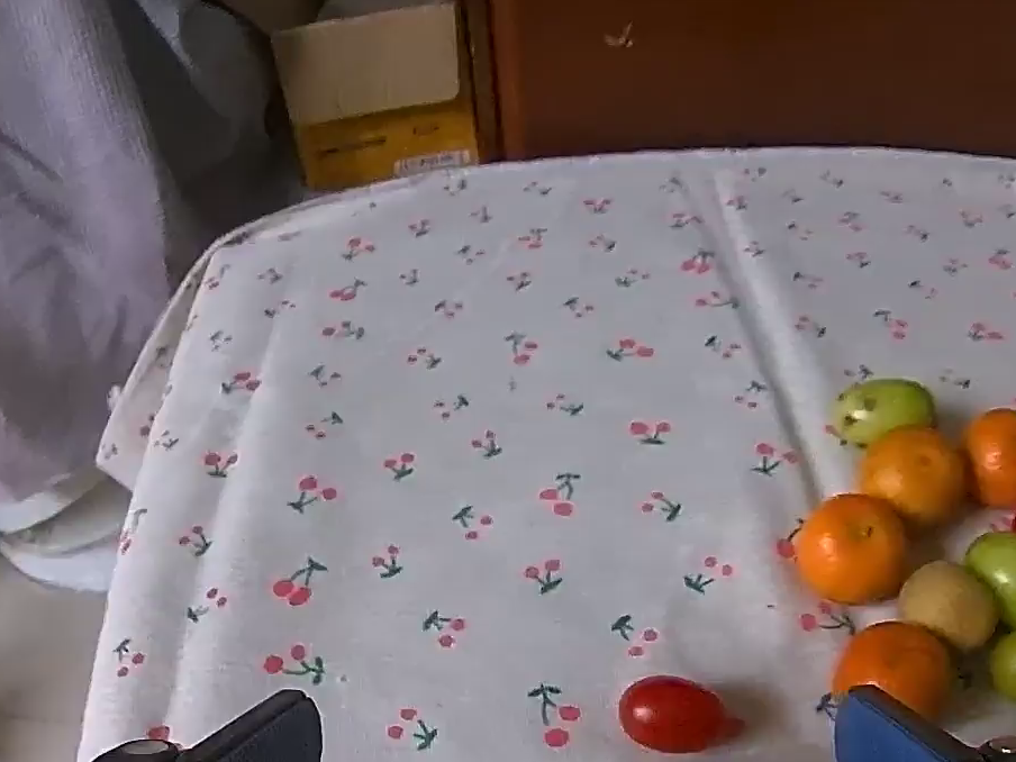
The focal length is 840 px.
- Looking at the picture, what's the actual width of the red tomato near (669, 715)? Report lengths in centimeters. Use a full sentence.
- A grasp on the red tomato near (669, 715) requires a jaw opening of about 2.7 centimeters.
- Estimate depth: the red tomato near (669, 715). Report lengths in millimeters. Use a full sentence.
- The distance between the lens and the red tomato near (669, 715) is 202 millimeters.
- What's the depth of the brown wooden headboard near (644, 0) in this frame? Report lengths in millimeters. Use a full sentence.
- From where the picture was taken, the brown wooden headboard near (644, 0) is about 359 millimeters away.
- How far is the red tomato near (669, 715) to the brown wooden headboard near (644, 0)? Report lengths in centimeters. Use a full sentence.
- The Euclidean distance from the red tomato near (669, 715) to the brown wooden headboard near (644, 0) measures 33.6 centimeters.
